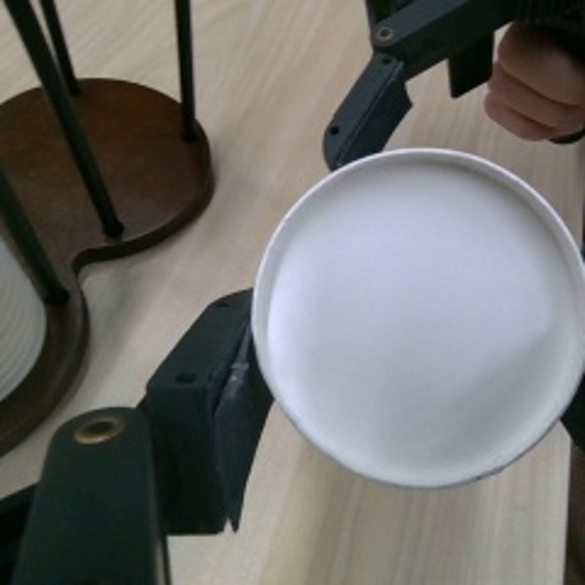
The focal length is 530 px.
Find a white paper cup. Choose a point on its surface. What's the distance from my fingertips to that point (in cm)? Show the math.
Where the fingertips would meet: at (406, 328), depth: about 11.4 cm
White paper cup: at (422, 318), depth: about 8.2 cm
Ahead = object depth - fingertip depth = 8.2 - 11.4 = -3.2 cm
Right of the fingertips: about 0.0 cm
Down from the fingertips: about -0.4 cm
Distance = sqrt(ahead^2 + right^2 + down^2) = sqrt((-3.2)^2 + 0.0^2 + (-0.4)^2) = 3.2 cm
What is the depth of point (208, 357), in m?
0.08
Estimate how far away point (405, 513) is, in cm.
19.9
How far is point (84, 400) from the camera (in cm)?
19.8
